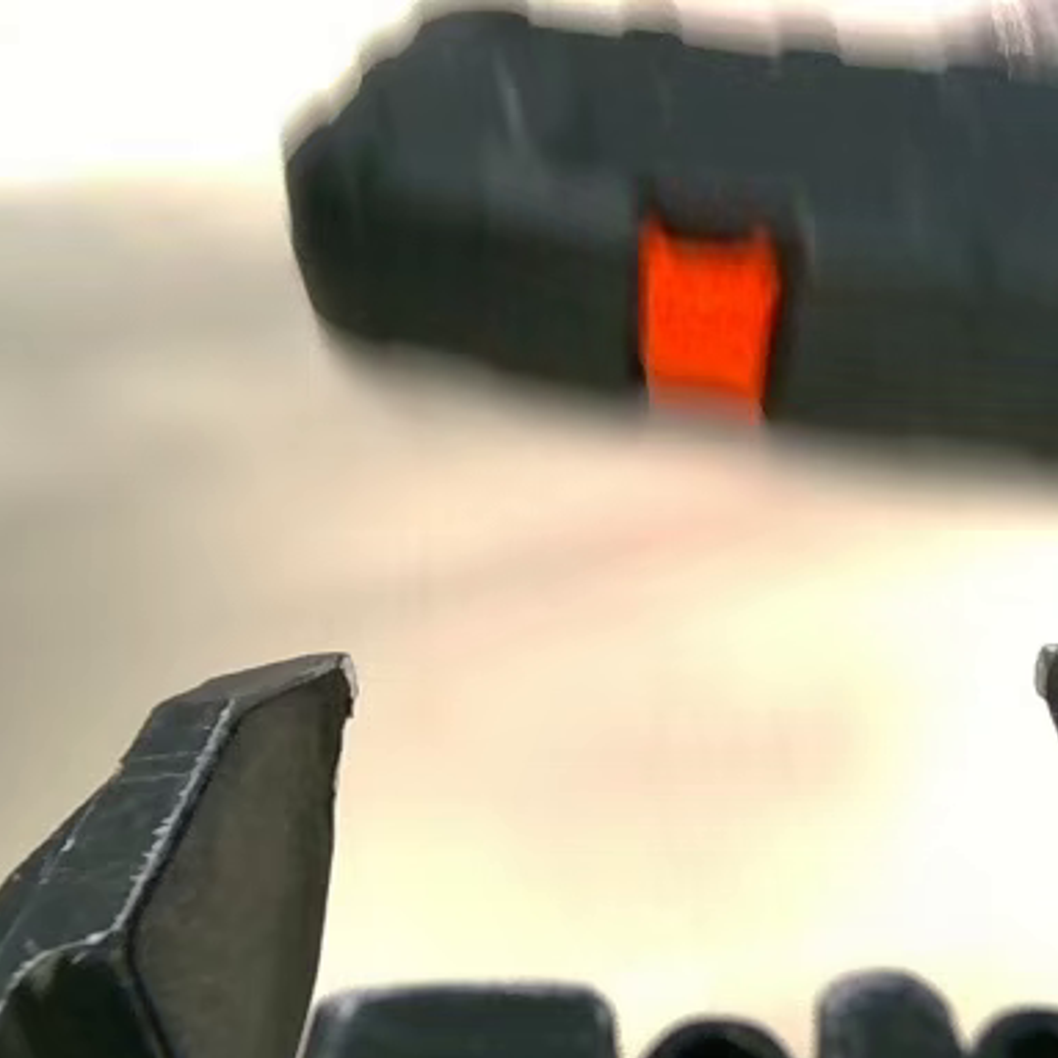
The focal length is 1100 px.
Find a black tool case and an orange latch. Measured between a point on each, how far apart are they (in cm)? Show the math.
Black tool case: pixel (1015, 249), depth: about 21.7 cm
Orange latch: pixel (708, 291), depth: about 22.5 cm
Difference in the image plane: about 6.1 cm
Depth difference = 22.5 - 21.7 = 0.8 cm
Distance = sqrt(difference in the image plane^2 + depth difference^2) = sqrt(6.1^2 + 0.8^2) = 6.2 cm
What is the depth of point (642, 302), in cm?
23.1
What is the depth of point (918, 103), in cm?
25.7
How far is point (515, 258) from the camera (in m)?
0.235
